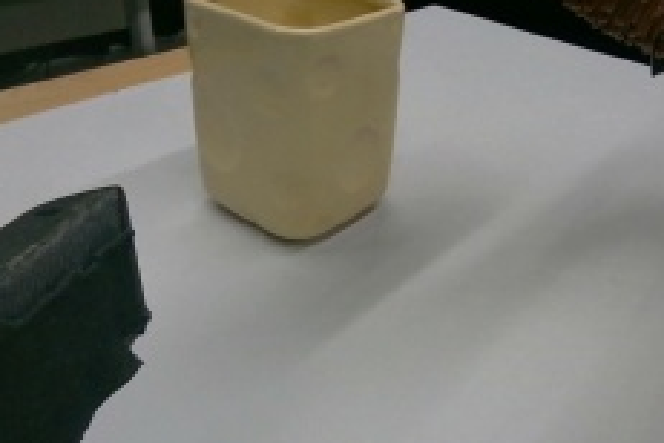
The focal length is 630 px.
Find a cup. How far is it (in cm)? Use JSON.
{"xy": [294, 35], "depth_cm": 25.1}
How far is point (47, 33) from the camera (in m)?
1.666
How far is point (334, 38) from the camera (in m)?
0.261
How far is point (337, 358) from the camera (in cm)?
25.8
